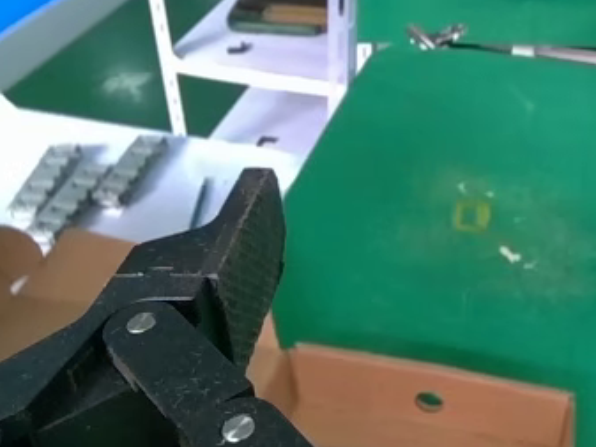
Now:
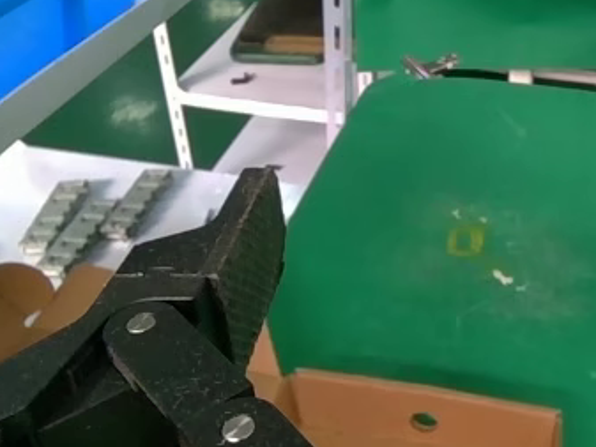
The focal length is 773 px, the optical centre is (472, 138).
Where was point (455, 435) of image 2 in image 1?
[462, 416]
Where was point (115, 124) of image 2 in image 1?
[108, 91]
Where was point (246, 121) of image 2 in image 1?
[243, 91]
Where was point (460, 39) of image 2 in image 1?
[464, 11]
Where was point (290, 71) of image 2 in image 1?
[289, 41]
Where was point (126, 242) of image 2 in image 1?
[119, 212]
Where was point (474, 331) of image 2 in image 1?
[481, 309]
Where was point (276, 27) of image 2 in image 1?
out of view
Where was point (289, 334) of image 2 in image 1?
[288, 307]
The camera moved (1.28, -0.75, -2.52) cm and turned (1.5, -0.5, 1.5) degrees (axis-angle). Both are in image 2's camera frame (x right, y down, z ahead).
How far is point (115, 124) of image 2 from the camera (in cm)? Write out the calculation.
In image 1: (108, 91)
Lens distortion: small
With the camera's turn undone = (108, 91) rotated by (-1.5, 0.5, -1.5) degrees = (116, 121)
Disparity in y = 121 − 124 = -3 px, too small to triangulate
Estimated depth ≈ 208.9 cm
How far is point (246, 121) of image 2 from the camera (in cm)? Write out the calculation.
In image 1: (243, 91)
Lens distortion: small
With the camera's turn undone = (243, 91) rotated by (-1.5, 0.5, -1.5) degrees = (250, 117)
Disparity in x = 250 − 246 = 4 px, too small to triangulate
Estimated depth ≈ 207.0 cm
